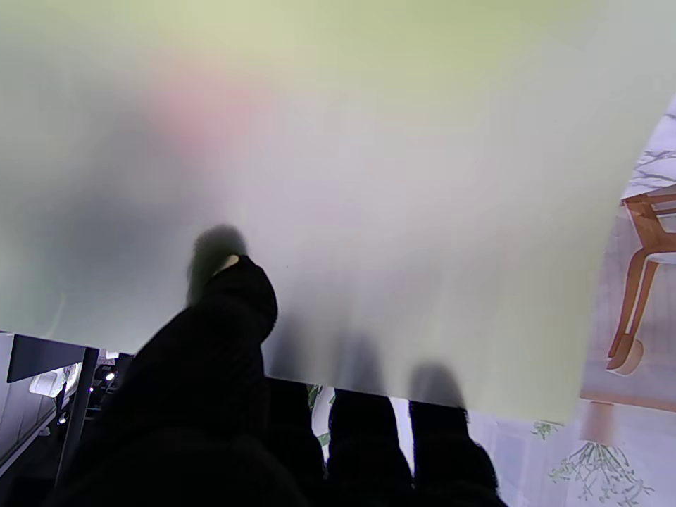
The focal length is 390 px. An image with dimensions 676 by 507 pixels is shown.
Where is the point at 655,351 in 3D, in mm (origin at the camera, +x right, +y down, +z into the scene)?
(372, 116, 500)

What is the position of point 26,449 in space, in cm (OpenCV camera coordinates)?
(-363.4, 229.5, 393.0)

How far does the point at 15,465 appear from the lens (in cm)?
378.8

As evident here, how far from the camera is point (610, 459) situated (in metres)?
0.48

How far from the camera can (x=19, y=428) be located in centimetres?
395.2

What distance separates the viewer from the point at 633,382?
50.2 cm

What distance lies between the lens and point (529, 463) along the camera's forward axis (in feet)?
1.78

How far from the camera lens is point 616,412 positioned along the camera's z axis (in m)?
0.50

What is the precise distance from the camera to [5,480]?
11.953ft

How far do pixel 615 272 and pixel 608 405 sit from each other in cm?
16.9

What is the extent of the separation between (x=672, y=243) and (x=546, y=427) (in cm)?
27.5

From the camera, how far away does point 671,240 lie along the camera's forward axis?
51.2 centimetres

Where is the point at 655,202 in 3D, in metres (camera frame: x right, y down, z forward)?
(0.382, -0.061, 0.522)

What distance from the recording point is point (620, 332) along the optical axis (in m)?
0.53
